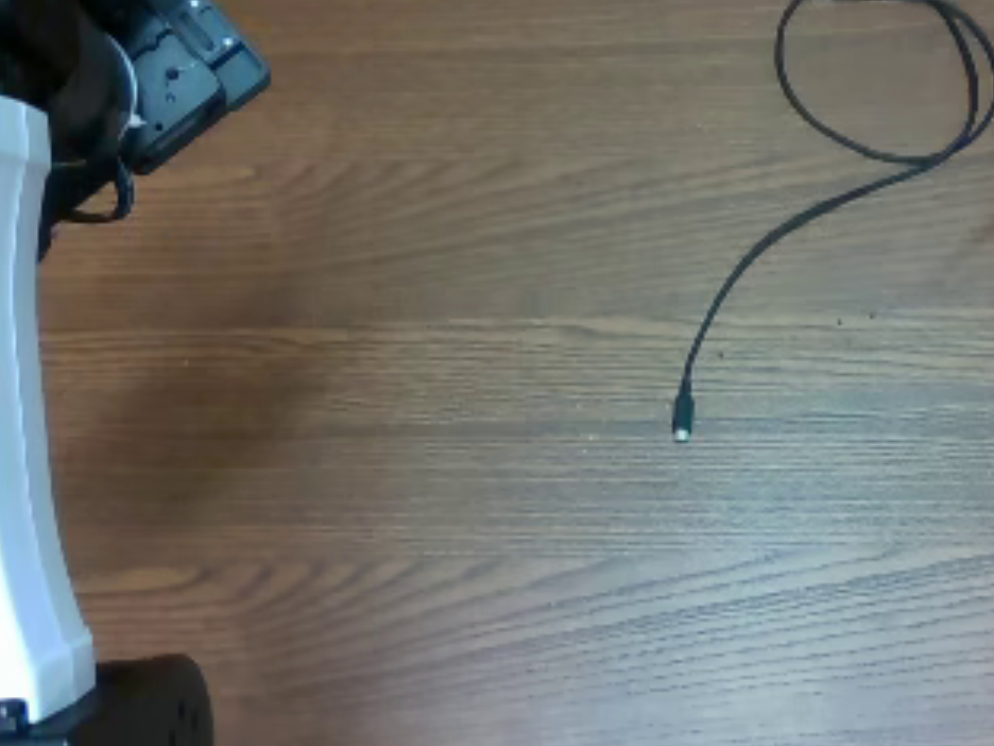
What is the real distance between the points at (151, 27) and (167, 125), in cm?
4.0
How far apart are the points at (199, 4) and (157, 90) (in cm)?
4.8
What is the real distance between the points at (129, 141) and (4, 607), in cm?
22.8
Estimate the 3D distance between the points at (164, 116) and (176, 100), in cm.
0.8
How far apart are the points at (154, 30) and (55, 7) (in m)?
0.147
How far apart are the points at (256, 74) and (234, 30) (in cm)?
2.1
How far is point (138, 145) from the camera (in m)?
0.577
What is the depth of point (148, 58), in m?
0.580
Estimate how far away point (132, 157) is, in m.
0.576
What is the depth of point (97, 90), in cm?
50.8
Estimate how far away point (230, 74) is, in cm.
60.4
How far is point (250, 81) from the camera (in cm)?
60.5
